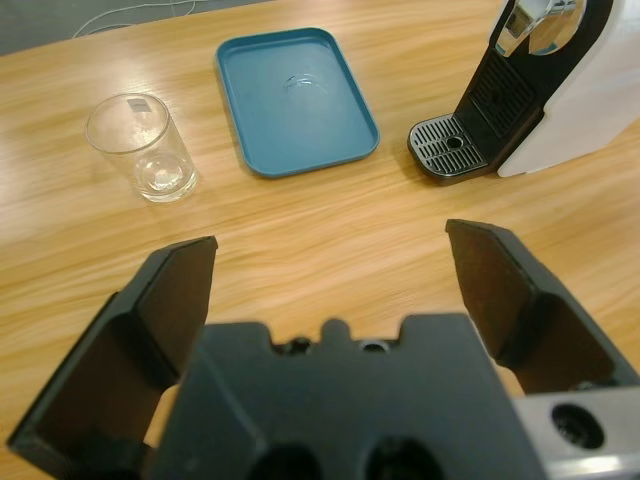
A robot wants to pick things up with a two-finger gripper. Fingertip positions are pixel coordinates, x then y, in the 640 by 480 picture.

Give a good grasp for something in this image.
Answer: [[99, 168], [184, 124]]

